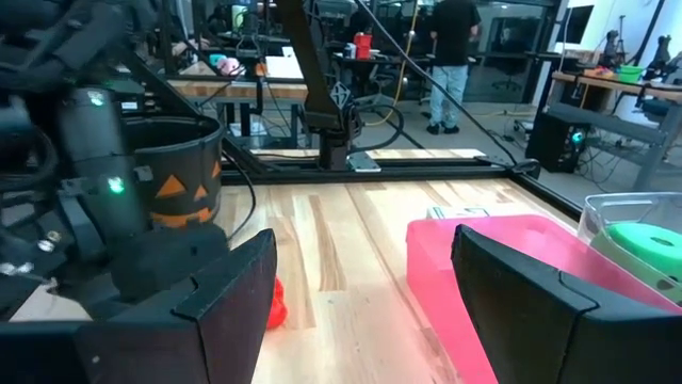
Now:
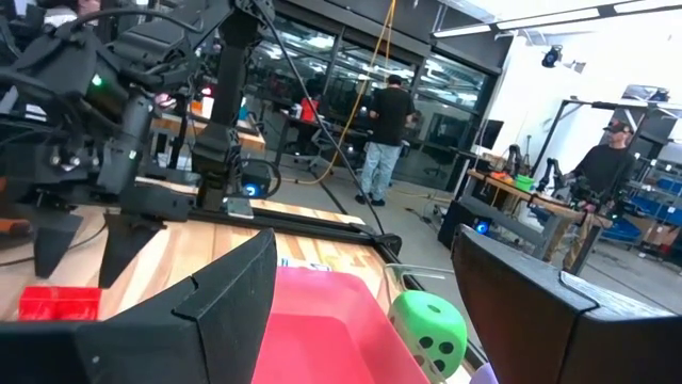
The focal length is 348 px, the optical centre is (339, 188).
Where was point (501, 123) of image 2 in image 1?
[590, 8]
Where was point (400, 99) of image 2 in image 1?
[460, 11]
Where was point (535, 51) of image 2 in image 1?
out of view
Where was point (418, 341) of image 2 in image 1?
[658, 282]
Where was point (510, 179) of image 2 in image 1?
[611, 73]
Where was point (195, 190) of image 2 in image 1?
[312, 152]
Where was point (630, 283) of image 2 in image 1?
out of view
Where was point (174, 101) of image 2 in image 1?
[242, 68]
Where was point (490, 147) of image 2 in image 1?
[578, 41]
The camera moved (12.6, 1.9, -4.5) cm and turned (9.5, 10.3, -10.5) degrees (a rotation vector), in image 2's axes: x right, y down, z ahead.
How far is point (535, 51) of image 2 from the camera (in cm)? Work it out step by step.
Match in image 1: out of view, so can't triangulate
Depth by eye ≈ 503.6 cm
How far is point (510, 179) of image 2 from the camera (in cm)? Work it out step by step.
Match in image 1: (611, 73)
Lens distortion: small
With the camera's turn undone = (611, 73) rotated by (-9.5, -10.3, 10.5) degrees = (525, 182)
Parallax in x = 525 - 510 = 15 px
Pixels from centre = 525 - 339 = 186 px
Depth = (focal length × move right - pixels from centre × move ahead) / parallax = (348 × 12.6 - 186 × (-4.5)) / 15 = (4384.8 - (-837)) / 15 = 5221.8 / 15 = 348.1 cm
